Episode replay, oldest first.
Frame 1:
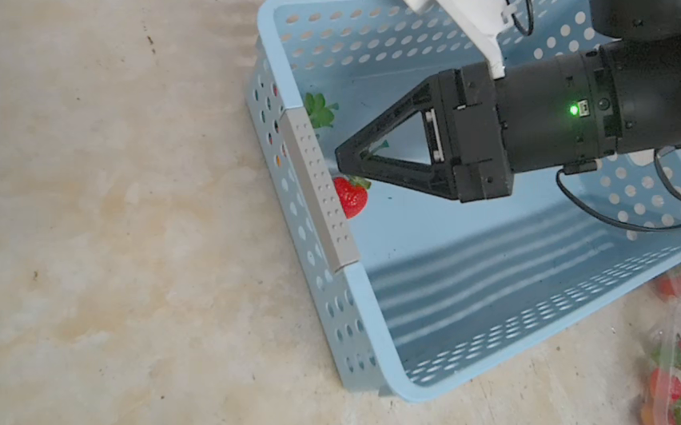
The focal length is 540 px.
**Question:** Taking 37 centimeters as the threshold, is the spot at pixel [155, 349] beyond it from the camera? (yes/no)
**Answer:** no

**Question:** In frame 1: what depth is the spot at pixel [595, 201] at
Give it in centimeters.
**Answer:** 43.9

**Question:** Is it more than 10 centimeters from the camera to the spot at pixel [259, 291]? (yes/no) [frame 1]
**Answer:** yes

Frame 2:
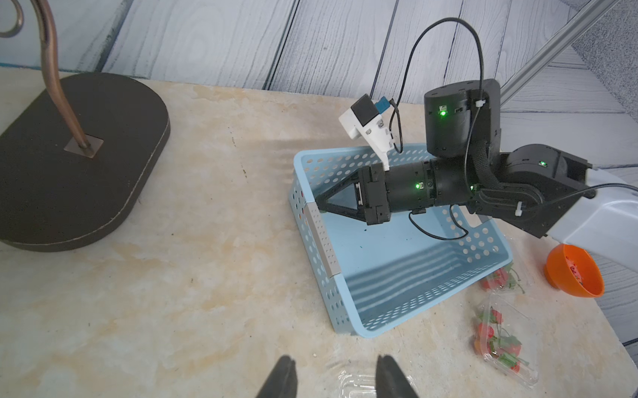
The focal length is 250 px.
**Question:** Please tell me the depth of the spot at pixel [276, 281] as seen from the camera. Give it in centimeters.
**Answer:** 30.0

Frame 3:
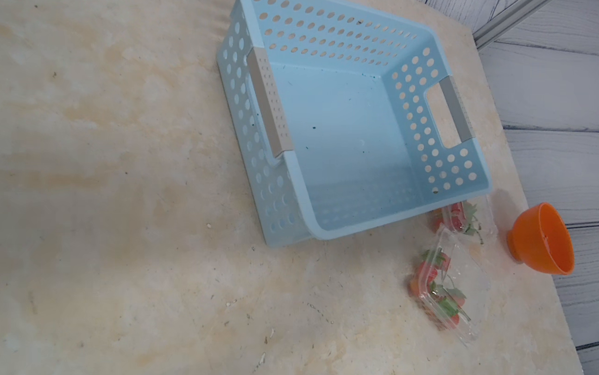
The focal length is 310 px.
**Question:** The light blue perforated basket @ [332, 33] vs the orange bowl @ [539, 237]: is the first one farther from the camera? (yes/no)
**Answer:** no

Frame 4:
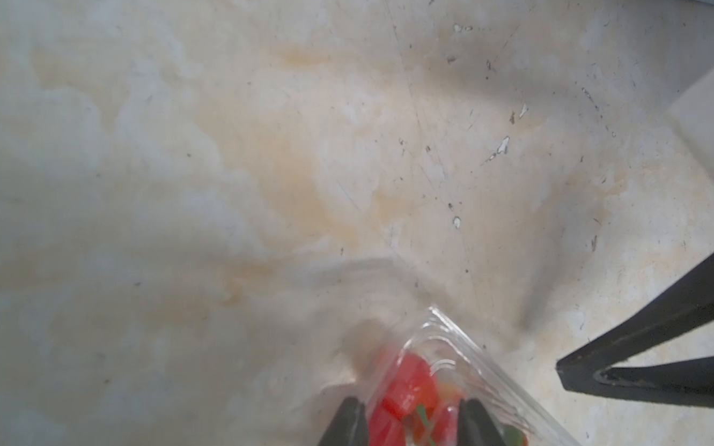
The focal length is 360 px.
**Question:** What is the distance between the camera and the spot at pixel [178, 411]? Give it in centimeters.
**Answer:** 11.0

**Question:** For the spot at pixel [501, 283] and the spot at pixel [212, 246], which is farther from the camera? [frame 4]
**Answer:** spot at pixel [501, 283]

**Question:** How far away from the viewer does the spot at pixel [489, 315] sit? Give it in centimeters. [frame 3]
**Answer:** 48.0

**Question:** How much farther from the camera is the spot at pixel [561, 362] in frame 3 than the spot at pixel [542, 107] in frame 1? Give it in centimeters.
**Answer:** 31.5

